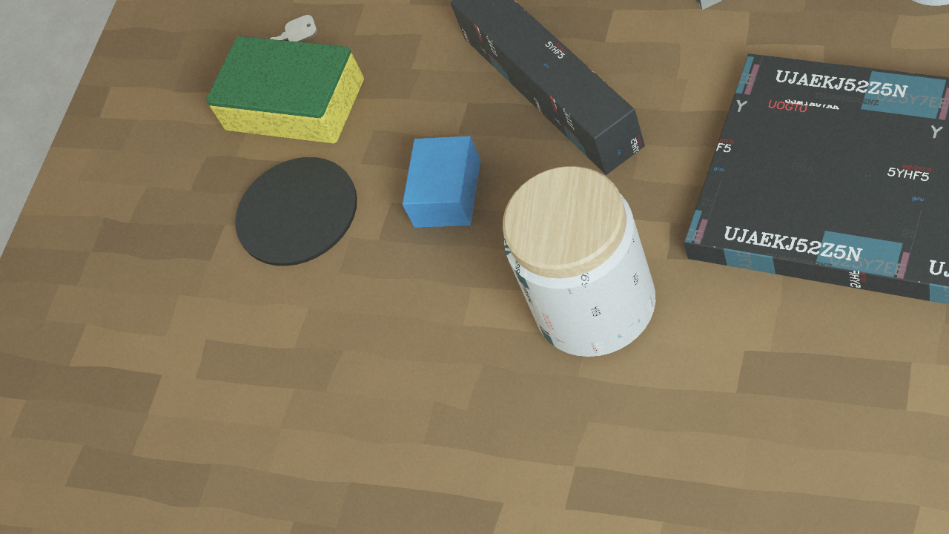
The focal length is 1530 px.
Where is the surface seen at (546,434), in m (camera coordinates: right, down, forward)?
(0.048, 0.113, 1.025)

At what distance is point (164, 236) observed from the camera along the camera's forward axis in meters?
1.202

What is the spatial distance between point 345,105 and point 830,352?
0.436 m

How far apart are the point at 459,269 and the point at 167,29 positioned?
0.392 metres

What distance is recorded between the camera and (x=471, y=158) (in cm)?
113.8

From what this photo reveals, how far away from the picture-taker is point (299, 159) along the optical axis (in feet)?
3.949

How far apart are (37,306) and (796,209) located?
588 mm

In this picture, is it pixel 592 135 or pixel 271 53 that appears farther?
pixel 271 53

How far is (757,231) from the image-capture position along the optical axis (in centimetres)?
104.0

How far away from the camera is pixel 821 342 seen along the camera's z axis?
3.311 ft

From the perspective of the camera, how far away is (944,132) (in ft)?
3.424

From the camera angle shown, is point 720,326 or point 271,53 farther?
point 271,53

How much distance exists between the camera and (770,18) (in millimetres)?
1163

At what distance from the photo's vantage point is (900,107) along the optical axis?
106.4 cm

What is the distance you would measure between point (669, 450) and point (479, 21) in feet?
1.238

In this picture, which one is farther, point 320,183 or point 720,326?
point 320,183

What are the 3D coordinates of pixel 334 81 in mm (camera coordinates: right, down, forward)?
(-109, -144, 1189)
